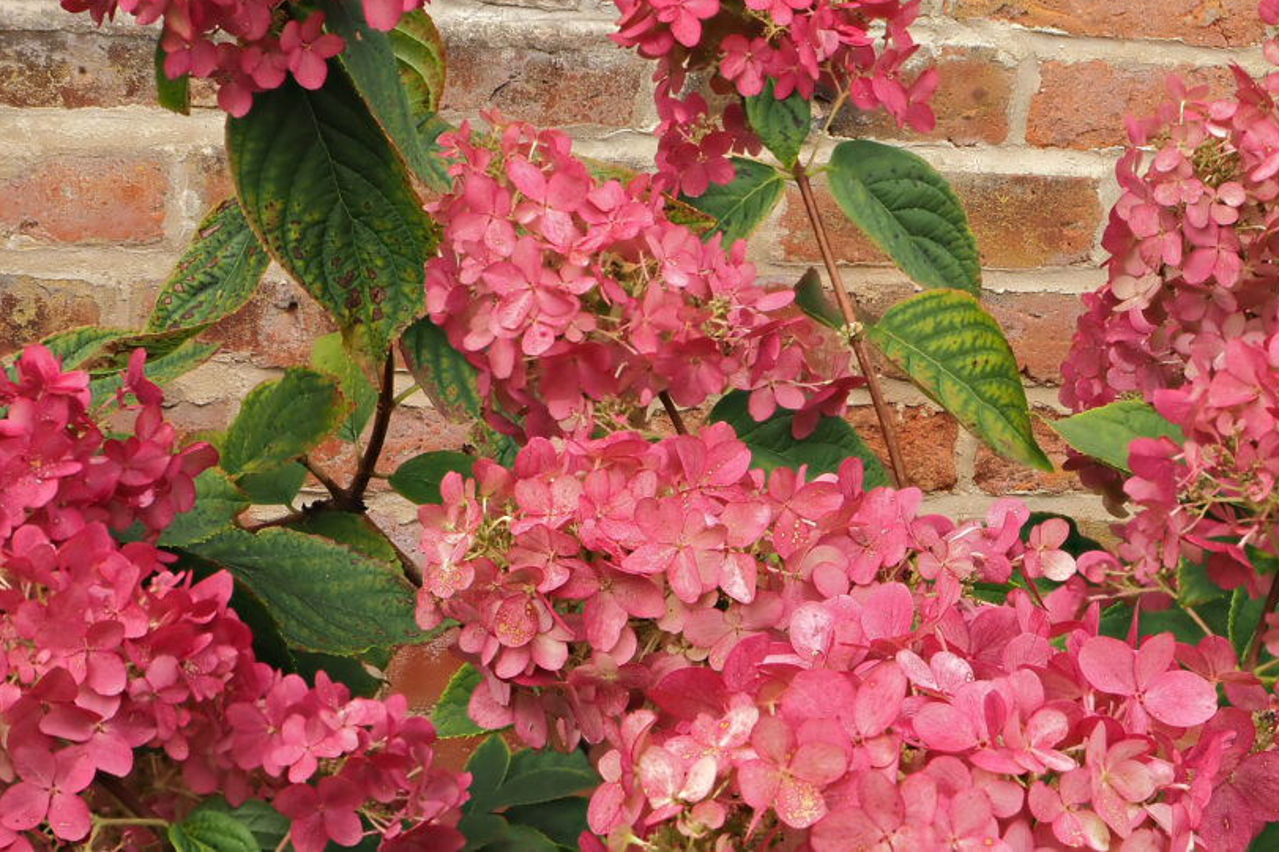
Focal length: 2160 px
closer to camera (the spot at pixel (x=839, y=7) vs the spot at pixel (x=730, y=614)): the spot at pixel (x=730, y=614)
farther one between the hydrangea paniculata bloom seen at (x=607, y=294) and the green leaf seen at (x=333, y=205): the green leaf
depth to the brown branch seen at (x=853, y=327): 115.5 cm
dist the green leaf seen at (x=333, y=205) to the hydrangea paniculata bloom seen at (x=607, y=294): 22.0 cm
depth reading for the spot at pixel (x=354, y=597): 111.6 cm
